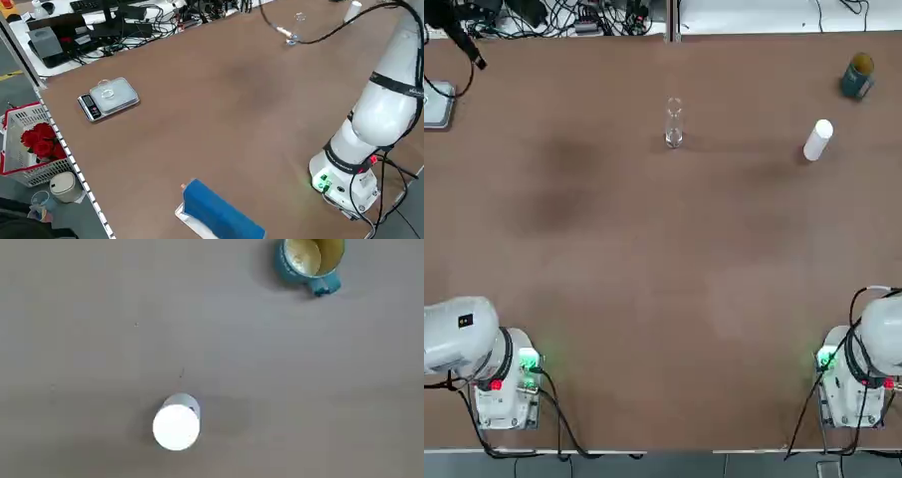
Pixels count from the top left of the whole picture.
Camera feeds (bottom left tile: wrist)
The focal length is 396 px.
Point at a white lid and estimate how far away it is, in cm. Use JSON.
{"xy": [176, 427], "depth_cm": 49.1}
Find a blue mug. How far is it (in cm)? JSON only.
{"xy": [307, 253], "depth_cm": 58.1}
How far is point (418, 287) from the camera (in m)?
0.60
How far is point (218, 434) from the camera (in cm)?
60.4
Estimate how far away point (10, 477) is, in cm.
59.6
